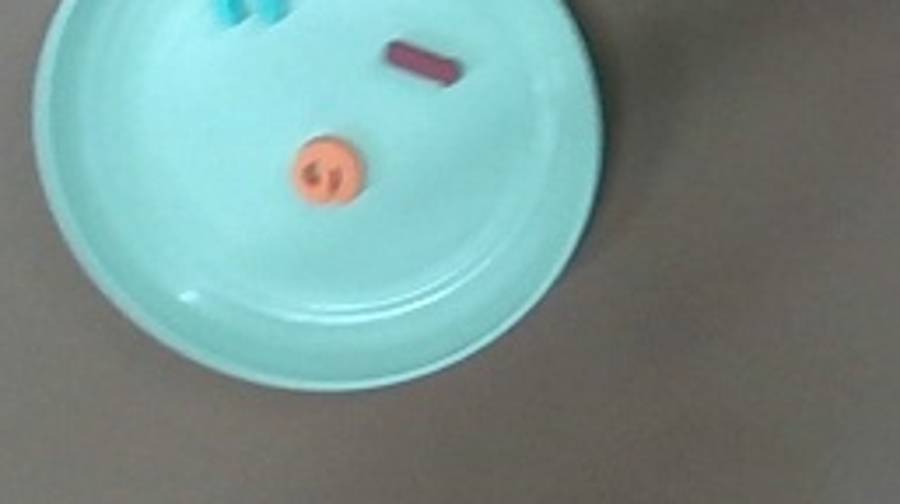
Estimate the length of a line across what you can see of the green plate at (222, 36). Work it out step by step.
Real span: about 19.7 cm
Edges: (36, 126), (600, 126)
Span in pixels = 600 - 36 = 564 px
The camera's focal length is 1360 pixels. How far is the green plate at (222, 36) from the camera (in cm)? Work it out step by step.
Depth = focal length * real span / span in pixels = 1360 * 19.7 / 564 = 47.5 cm
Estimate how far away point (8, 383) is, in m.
0.525
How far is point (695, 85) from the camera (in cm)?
50.8
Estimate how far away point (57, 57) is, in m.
0.468
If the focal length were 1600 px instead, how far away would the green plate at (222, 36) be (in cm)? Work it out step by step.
Depth = focal length * real span / span in pixels = 1600 * 19.7 / 564 = 55.9 cm
